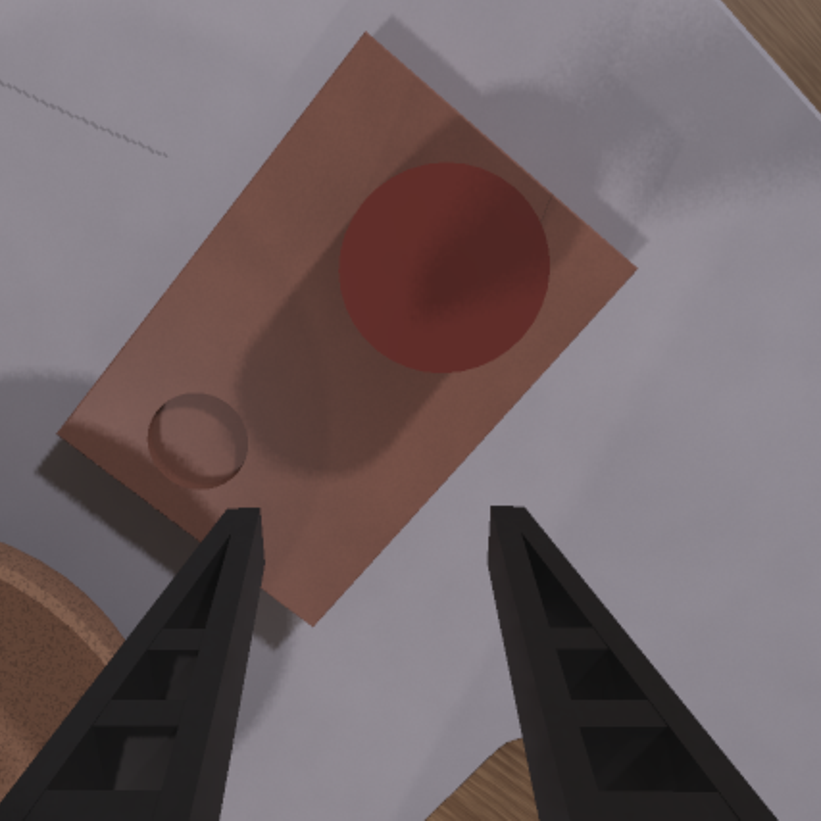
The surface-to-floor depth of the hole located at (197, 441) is 0.5 cm.
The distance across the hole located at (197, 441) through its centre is 2.5 cm.
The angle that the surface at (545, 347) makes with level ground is 0°.
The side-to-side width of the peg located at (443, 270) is 4.1 cm.
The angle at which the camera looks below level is 74°.
